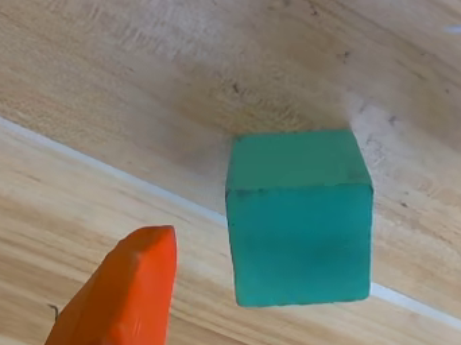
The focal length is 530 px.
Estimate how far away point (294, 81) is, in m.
0.169
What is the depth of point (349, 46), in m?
0.164
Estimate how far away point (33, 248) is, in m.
0.194
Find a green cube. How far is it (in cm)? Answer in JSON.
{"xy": [298, 217], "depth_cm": 14.6}
